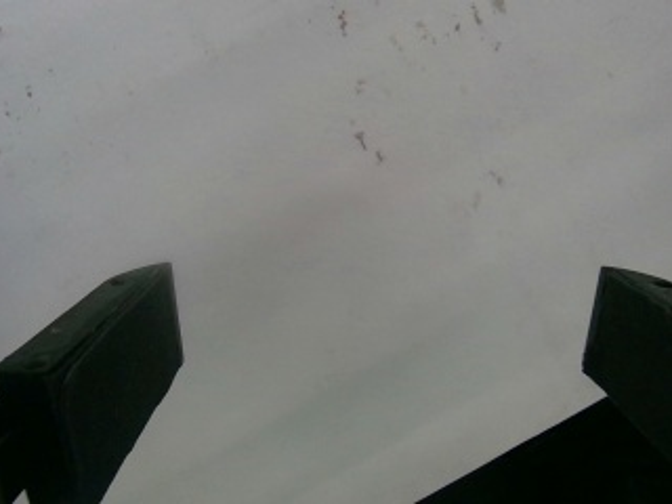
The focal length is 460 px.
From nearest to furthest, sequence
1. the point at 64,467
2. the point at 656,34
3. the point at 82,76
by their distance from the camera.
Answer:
the point at 64,467
the point at 82,76
the point at 656,34

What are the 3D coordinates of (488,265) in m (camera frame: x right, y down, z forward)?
(0.067, 0.006, 0.200)

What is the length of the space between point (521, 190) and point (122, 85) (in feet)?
0.54

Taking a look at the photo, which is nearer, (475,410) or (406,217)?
(406,217)

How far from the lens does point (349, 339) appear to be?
198 millimetres

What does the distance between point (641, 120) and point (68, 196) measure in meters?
0.24

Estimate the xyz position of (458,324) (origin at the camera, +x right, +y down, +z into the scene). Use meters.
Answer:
(0.055, 0.032, 0.203)

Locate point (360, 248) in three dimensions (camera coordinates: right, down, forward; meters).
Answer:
(0.010, -0.001, 0.192)

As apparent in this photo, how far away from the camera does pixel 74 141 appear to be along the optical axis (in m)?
0.17

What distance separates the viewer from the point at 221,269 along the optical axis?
7.34 inches

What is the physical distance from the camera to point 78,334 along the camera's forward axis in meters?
0.07

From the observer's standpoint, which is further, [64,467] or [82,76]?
[82,76]

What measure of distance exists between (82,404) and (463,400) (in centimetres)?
18.0

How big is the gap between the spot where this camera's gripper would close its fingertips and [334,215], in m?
0.08

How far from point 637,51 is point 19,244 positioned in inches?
10.34

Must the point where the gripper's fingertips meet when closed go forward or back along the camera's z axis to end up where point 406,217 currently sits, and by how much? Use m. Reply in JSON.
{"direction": "forward", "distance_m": 0.078}

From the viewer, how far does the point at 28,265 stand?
17.7 cm

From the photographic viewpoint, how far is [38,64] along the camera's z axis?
0.16 meters

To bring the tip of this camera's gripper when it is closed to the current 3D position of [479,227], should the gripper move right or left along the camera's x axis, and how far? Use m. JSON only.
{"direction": "right", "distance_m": 0.052}

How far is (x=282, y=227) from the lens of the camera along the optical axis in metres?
0.19

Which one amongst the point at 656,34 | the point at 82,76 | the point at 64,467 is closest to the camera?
the point at 64,467

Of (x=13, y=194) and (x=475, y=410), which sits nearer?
(x=13, y=194)

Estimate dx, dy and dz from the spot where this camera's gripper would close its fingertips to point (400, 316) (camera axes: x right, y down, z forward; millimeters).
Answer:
(18, 20, 86)

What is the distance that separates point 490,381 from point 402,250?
0.250 ft

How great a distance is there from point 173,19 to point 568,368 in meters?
0.23

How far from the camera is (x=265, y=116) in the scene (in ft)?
0.58

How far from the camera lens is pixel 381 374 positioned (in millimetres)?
203
